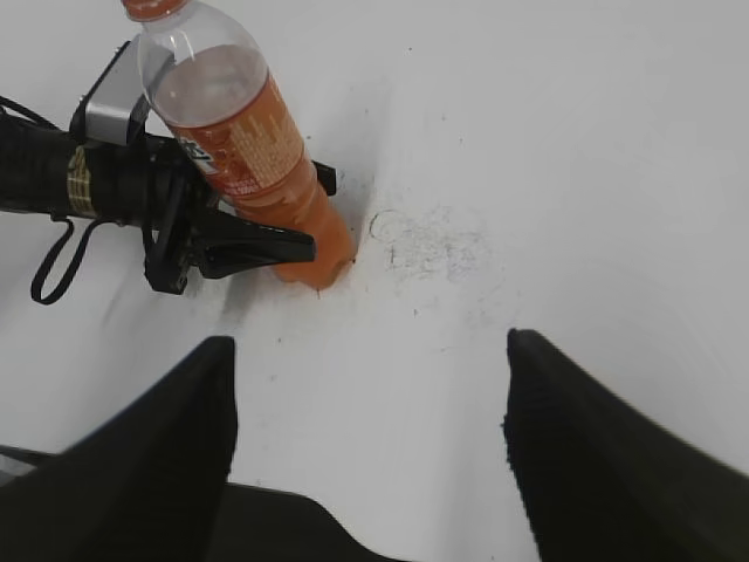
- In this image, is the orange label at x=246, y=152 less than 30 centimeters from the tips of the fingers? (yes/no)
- Yes
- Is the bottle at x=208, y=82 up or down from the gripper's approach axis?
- Move up.
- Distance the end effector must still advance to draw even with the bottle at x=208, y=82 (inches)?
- I'd say 6.5 inches.
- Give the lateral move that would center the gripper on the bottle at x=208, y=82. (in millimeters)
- From here, 68 millimeters left.
